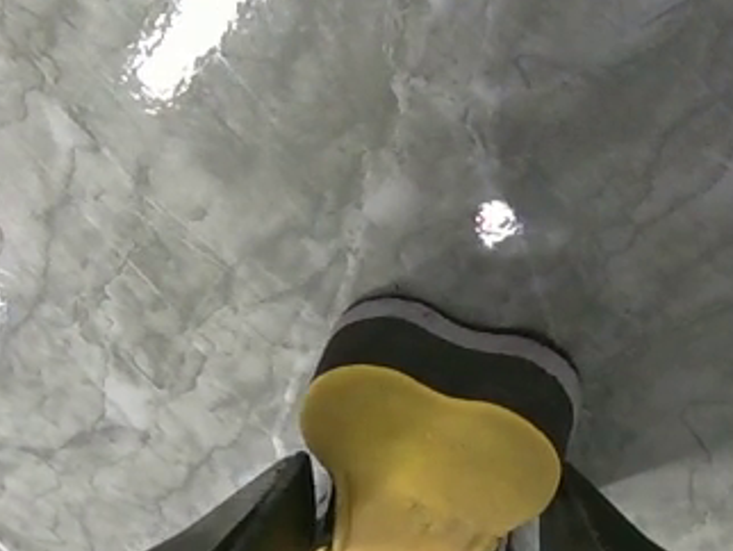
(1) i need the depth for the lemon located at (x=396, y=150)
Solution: I can't answer that: there isn't a lemon in the photo.
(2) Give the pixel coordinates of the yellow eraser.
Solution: (x=410, y=524)
